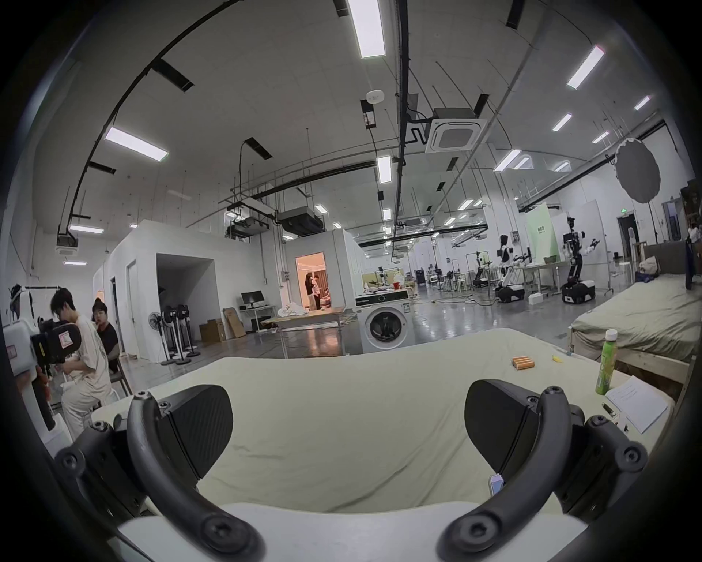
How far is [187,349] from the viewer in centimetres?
387.4

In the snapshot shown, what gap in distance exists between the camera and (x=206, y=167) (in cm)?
493.3

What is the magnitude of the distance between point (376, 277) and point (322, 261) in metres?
2.182

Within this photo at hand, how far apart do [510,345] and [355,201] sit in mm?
9196

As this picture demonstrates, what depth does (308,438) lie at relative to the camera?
475 mm

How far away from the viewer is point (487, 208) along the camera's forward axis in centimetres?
607.5

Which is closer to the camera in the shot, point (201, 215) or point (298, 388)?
point (298, 388)

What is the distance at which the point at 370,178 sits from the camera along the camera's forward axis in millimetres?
8068

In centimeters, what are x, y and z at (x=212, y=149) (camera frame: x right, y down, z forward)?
(-393.3, -374.7, 425.3)

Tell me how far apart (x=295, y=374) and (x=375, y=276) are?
291.16 inches

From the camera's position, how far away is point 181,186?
5.238m

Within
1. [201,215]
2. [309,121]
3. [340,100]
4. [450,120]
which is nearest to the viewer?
[450,120]

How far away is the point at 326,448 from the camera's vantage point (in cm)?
42.7

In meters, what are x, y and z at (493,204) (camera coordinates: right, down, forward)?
(4.890, -2.647, 5.735)

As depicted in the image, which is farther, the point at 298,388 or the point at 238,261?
the point at 238,261

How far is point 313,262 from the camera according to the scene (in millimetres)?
7797

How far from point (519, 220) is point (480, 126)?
4656 mm

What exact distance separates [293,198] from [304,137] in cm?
356.8

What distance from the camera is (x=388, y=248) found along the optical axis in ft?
28.306

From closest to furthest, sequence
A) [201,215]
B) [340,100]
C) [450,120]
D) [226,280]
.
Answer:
[450,120] → [340,100] → [226,280] → [201,215]

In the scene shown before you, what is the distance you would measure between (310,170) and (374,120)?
2.899m

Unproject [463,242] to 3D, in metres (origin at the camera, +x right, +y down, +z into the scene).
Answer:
(4.801, -1.654, 7.951)

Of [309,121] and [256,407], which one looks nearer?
[256,407]
